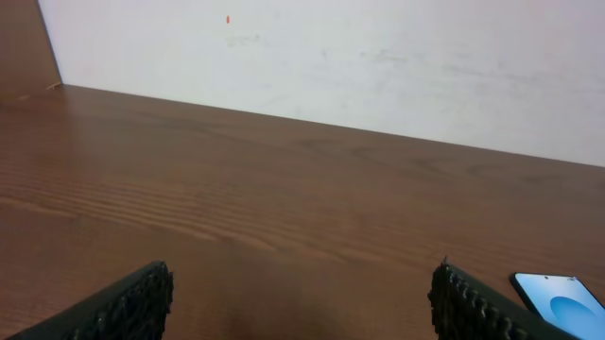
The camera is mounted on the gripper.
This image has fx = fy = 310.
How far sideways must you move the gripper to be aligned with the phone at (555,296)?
251 millimetres to the right
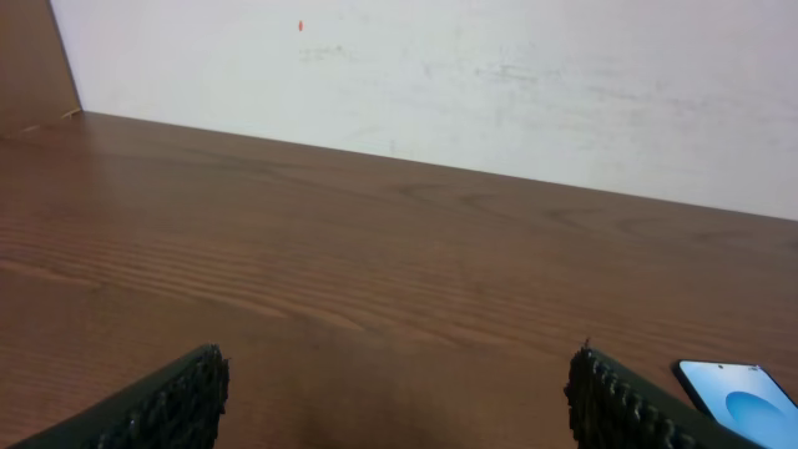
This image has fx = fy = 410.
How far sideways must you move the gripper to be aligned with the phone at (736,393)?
252 millimetres to the right
